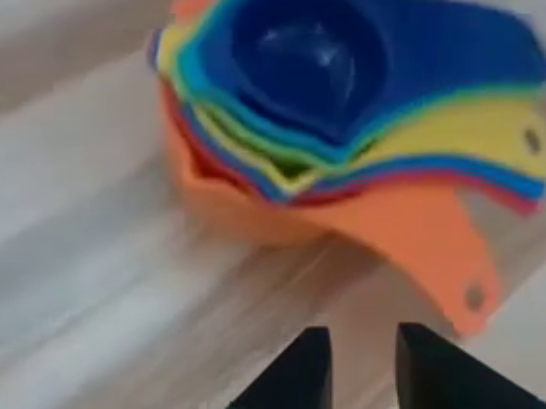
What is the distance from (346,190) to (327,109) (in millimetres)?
25

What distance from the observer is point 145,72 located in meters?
0.266

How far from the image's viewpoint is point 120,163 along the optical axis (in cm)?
24.9

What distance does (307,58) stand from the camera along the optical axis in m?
0.200

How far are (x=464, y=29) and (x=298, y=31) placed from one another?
6.0cm

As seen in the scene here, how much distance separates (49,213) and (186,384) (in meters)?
0.081

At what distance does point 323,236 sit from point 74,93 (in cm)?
11.5

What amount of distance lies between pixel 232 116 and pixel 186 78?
1.8 centimetres

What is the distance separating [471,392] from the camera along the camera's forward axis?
0.075 m

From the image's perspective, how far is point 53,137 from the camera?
0.810 feet

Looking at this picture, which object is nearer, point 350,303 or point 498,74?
point 498,74

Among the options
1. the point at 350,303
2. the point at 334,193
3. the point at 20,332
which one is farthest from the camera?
the point at 350,303

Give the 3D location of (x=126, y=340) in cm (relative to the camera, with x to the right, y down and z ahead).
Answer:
(-5.2, 4.9, 22.5)

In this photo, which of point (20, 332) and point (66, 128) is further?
point (66, 128)

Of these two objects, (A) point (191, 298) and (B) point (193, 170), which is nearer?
(B) point (193, 170)

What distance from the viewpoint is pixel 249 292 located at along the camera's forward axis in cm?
24.1

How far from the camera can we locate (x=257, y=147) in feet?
0.613

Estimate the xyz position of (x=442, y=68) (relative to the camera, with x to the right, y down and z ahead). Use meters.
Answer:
(0.057, -0.045, 0.207)

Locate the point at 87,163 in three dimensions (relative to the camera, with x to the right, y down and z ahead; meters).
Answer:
(-0.071, -0.016, 0.247)

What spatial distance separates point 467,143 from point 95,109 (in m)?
0.145

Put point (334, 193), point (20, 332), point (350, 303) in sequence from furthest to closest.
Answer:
point (350, 303)
point (20, 332)
point (334, 193)

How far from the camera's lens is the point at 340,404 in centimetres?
23.3

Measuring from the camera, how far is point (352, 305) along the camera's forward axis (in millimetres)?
249
